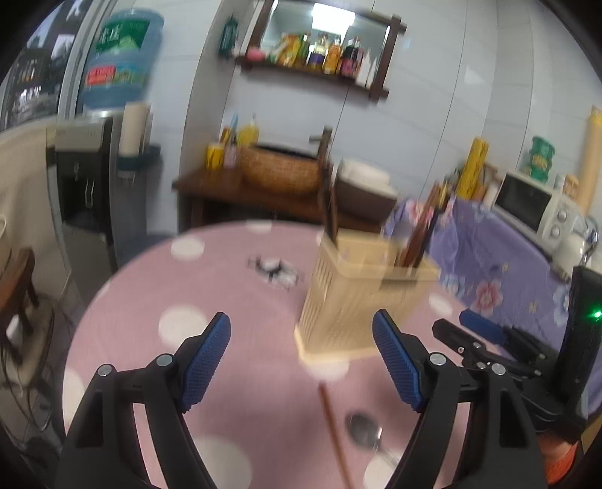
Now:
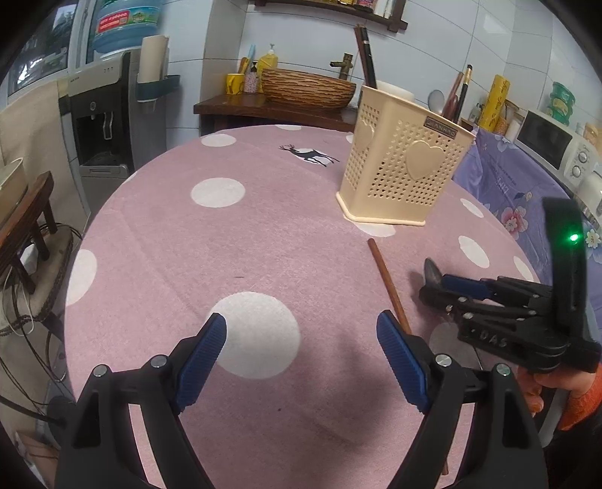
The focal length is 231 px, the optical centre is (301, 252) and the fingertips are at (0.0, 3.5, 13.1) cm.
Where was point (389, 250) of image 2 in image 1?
[338, 393]
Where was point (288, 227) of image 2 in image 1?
[243, 375]
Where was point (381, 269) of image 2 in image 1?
[327, 415]
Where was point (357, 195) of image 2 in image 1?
[312, 339]
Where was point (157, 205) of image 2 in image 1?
[127, 336]
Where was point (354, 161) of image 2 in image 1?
[308, 313]
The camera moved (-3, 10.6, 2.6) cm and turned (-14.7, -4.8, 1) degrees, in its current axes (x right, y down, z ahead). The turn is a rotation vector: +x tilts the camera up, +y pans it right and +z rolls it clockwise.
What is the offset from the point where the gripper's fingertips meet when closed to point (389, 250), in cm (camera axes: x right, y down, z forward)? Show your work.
Same point in image 1: (338, 393)
Lens distortion: too large to triangulate
Estimated depth ≈ 24.8 cm
Right of the camera ≈ 9.9 cm
Down from the camera ≈ -0.2 cm
From the fingertips = (right, down, depth) - fingertips = (9.9, -0.2, 24.8) - (0.0, 3.5, 13.1) = (9.9, -3.7, 11.7) cm
Is that point where the fingertips would close? no
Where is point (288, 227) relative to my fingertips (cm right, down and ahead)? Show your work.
Same point in image 1: (243, 375)
Lens distortion: too large to triangulate
Estimated depth ≈ 24.3 cm
Right of the camera = (x - centre x) × depth / focal length = (288 - 301) × 24.3 / 231 = -1.4 cm
Down from the camera = (y - centre y) × depth / focal length = (227 - 252) × 24.3 / 231 = -2.6 cm
From the fingertips = (right, down, depth) - fingertips = (-1.4, -2.6, 24.3) - (0.0, 3.5, 13.1) = (-1.4, -6.1, 11.2) cm
Is that point where the fingertips would close? no
